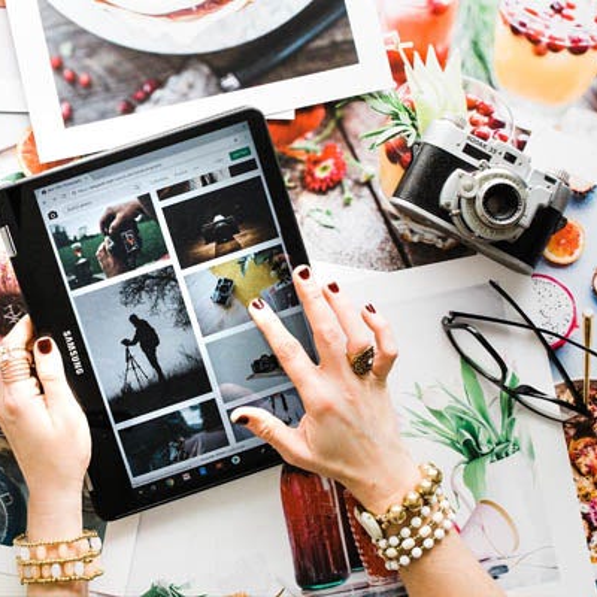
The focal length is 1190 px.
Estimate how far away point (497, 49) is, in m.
0.965
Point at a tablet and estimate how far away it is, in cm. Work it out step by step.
Pixel: (163, 300)
Endpoints: (157, 139), (172, 497)
Apparent size = sqrt((172 - 157)^2 + (497 - 139)^2) = 358 px
Real size ≈ 27.4 cm
Distance = focal length * real size / apparent size = 1190 * 27.4 / 358 = 91.1 cm
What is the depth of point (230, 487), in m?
0.951
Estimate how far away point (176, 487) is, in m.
0.923
